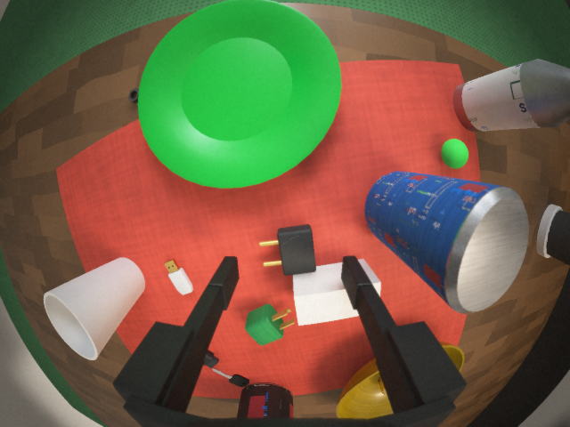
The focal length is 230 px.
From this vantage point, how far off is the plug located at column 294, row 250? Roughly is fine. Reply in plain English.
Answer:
The z-distance from the camera to the plug located at column 294, row 250 is 7 inches.
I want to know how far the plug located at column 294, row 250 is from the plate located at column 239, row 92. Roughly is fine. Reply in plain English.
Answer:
The distance of the plug located at column 294, row 250 from the plate located at column 239, row 92 is about 5 inches.
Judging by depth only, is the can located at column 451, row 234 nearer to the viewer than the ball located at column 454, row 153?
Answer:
Yes
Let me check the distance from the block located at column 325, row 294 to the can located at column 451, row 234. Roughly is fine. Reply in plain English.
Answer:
Going straight from the block located at column 325, row 294 to the can located at column 451, row 234 covers 4 inches.
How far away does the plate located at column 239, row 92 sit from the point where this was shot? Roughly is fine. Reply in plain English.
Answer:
From the look of it, the plate located at column 239, row 92 is 7 inches from the camera.
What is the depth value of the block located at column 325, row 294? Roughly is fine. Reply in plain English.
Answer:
The block located at column 325, row 294 appears at a camera distance of 6 inches.
